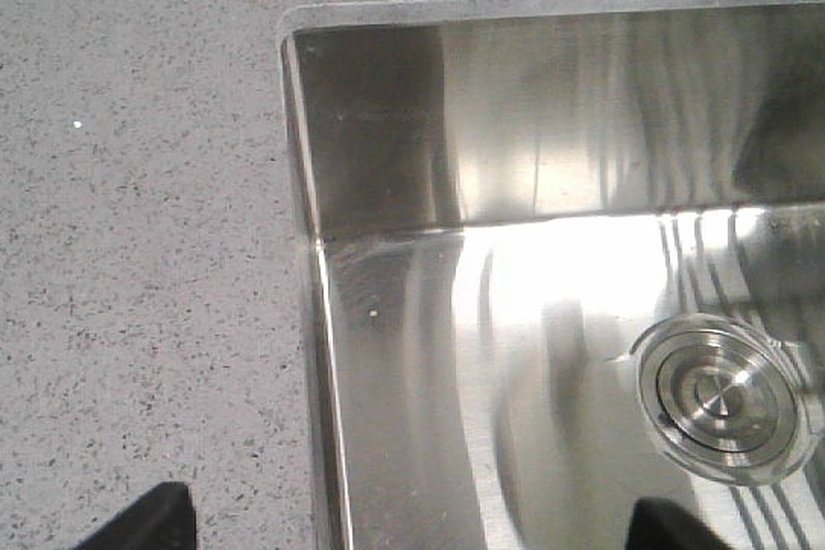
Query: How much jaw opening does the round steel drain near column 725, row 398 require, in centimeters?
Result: Roughly 11.3 centimeters.
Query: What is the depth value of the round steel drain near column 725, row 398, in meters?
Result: 0.536 meters, roughly.
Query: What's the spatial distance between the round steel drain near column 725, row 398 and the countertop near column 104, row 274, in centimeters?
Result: It's about 43.0 centimeters.
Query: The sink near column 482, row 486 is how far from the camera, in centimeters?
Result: Around 47.8 centimeters.
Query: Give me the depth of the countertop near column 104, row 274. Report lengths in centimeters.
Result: Estimated at 32.2 centimeters.
